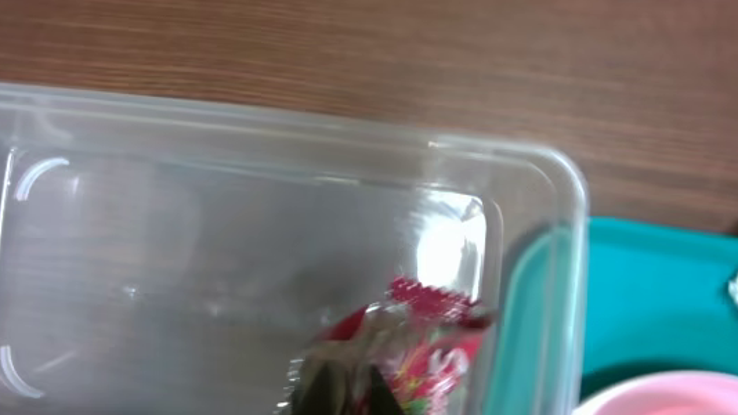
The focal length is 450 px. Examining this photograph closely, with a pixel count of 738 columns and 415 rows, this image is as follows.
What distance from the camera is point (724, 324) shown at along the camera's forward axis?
26.0cm

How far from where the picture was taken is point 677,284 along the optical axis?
0.262 meters

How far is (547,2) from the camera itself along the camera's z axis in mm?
276

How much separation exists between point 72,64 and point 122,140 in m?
0.066

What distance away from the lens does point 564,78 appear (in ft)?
0.899

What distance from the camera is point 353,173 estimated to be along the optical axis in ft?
0.884

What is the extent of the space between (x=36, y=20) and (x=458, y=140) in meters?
0.281

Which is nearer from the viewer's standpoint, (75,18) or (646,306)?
(646,306)

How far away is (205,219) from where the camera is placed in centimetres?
27.0

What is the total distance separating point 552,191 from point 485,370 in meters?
0.111

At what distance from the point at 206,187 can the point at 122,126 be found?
0.064 m

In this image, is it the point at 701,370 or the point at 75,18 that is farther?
the point at 75,18

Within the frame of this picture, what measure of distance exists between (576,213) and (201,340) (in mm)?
234

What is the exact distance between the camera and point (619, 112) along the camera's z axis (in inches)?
10.72

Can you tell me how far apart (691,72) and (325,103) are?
217mm

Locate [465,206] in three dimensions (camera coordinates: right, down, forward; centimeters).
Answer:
(5.6, 0.0, 26.7)

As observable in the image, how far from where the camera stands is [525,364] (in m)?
0.255

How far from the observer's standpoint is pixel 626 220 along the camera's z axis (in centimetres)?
26.8

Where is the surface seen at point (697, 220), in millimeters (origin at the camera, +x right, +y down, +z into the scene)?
(191, 8, 268)

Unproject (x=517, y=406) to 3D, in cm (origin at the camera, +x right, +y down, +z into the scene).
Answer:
(8.5, 11.4, 25.6)

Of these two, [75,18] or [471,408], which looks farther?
[75,18]
